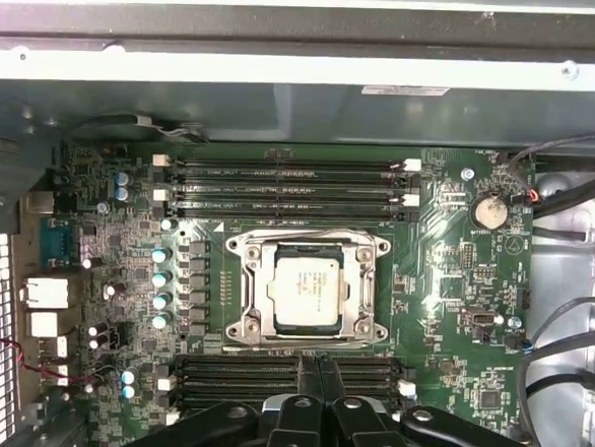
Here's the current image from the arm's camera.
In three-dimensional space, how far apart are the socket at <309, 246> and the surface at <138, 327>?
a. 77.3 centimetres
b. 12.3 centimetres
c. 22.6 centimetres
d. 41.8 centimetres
b
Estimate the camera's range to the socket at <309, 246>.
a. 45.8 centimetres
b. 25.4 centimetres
b
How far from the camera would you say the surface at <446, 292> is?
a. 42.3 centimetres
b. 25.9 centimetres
b
